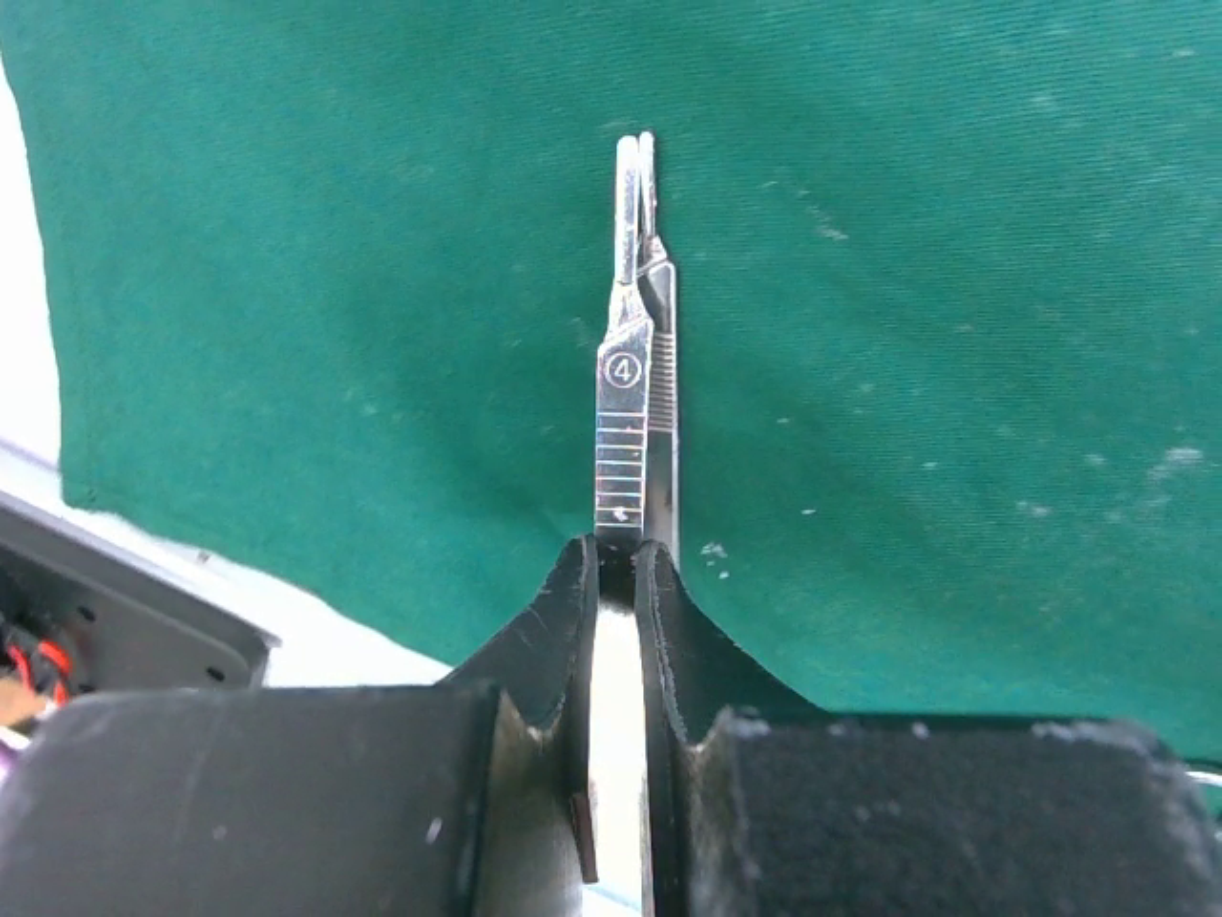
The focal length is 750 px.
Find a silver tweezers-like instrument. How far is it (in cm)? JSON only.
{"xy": [638, 381], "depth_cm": 13.1}
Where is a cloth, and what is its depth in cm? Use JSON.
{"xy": [325, 214], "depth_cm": 13.7}
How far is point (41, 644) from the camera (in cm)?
23.3
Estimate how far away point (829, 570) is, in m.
0.155
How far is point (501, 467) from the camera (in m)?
0.159
